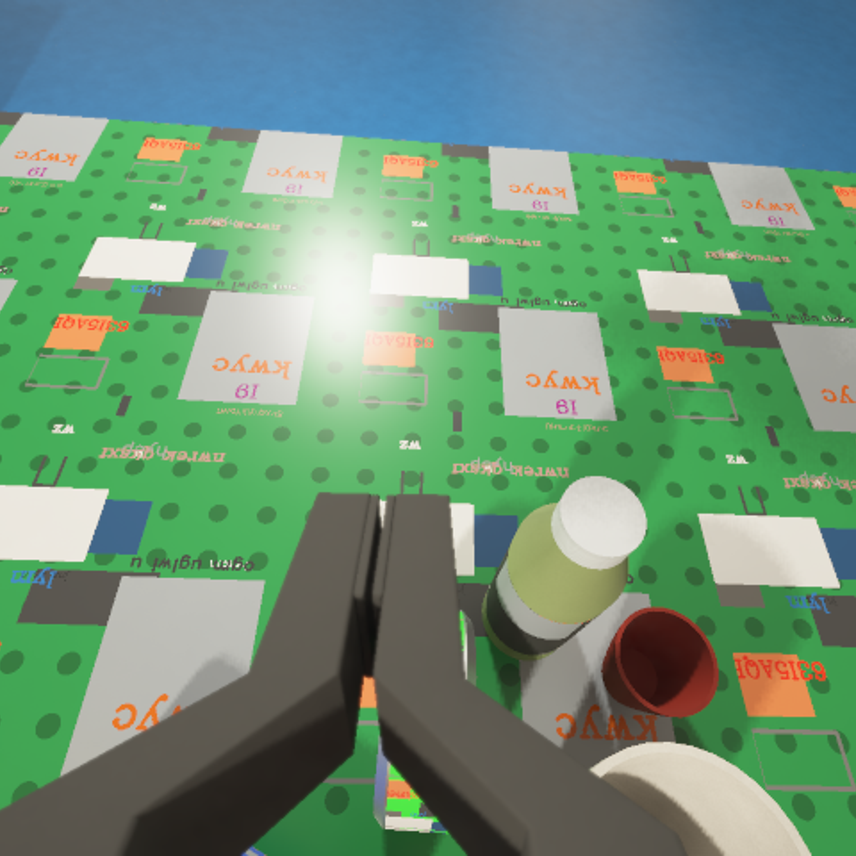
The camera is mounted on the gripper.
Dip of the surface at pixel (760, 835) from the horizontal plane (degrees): 83 deg
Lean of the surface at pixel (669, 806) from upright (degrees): 7 deg
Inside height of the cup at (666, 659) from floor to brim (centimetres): 4.5 centimetres
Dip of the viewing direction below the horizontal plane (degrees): 58 deg
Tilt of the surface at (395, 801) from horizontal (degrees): 51 deg
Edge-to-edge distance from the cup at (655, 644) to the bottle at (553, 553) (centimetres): 1.4 centimetres
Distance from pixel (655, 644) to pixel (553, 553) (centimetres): 12.8 centimetres
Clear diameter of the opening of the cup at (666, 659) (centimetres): 4.3 centimetres
